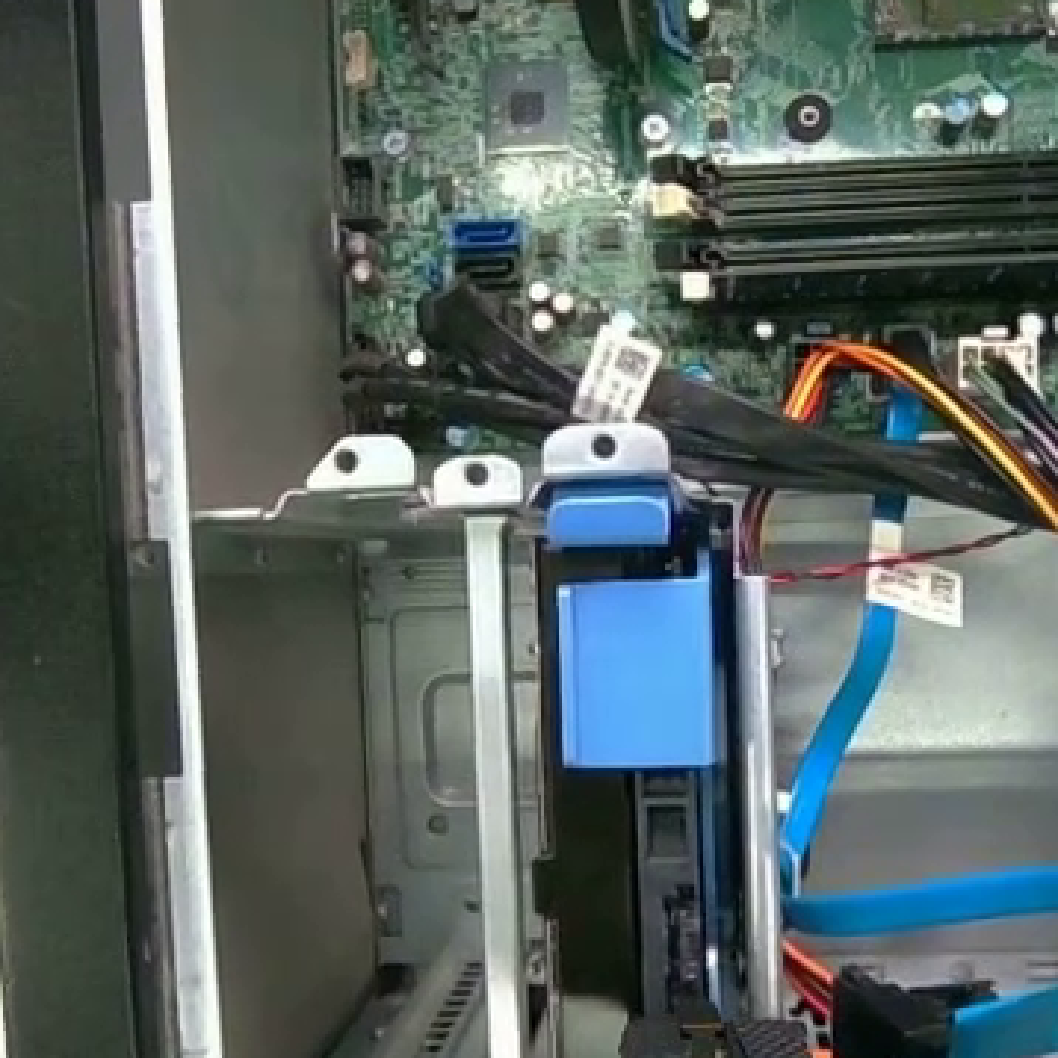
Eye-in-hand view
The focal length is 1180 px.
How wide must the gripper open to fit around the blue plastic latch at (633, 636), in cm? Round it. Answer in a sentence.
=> The blue plastic latch at (633, 636) is approximately 2 centimetres in width.
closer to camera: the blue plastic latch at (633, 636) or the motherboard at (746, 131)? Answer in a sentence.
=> The blue plastic latch at (633, 636) and the motherboard at (746, 131) differ in depth, and the closer of them is the blue plastic latch.
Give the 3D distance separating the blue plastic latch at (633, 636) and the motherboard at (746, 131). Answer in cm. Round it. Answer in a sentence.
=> The 3D distance between the blue plastic latch at (633, 636) and the motherboard at (746, 131) comes to 19 centimetres.
